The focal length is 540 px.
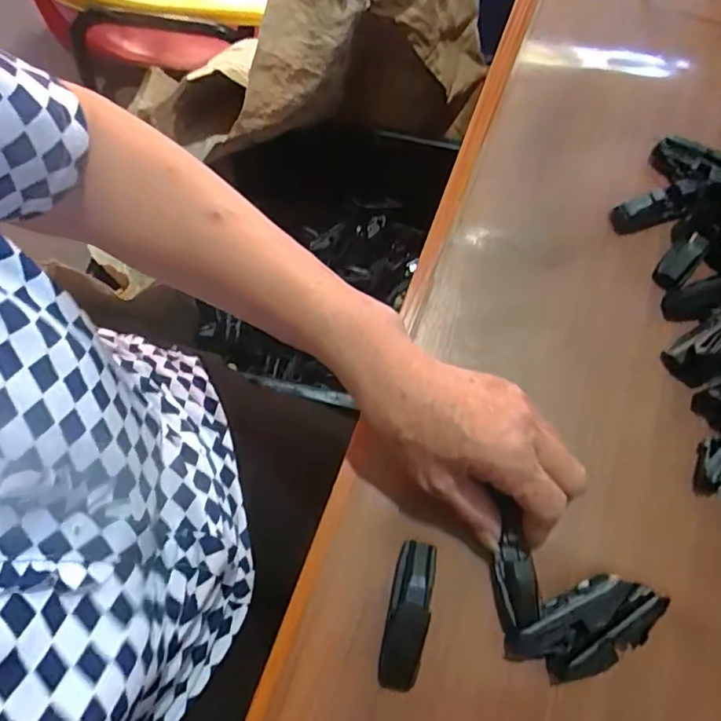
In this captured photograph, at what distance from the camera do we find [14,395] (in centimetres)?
23.3

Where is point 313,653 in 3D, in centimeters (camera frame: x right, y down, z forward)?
(-2.7, 16.6, 30.9)

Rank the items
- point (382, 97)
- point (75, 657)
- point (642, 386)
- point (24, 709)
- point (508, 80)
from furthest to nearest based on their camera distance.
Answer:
point (382, 97), point (508, 80), point (642, 386), point (75, 657), point (24, 709)

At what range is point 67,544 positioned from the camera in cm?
25.5

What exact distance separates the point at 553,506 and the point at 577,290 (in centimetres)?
17.5

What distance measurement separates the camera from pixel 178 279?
1.064ft

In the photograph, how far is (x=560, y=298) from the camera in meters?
0.389

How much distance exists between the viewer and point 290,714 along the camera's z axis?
302 millimetres

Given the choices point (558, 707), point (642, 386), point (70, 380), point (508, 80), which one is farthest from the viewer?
point (508, 80)

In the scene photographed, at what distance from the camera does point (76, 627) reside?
0.245m

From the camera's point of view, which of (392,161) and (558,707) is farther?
(392,161)

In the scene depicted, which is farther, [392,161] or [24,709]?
[392,161]

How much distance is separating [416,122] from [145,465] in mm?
706

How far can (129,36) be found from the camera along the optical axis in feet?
2.498

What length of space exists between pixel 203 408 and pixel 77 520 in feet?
0.565

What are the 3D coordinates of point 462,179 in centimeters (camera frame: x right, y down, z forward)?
(7.6, -13.5, 40.6)

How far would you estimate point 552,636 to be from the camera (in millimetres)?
296

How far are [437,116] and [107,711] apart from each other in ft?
2.681

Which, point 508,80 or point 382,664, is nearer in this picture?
point 382,664

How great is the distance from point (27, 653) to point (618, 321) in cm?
38.0

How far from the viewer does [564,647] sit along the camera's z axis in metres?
0.295

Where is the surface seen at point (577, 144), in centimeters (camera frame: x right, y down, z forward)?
(16.5, -16.5, 41.4)

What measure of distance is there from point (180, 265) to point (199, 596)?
0.650 ft
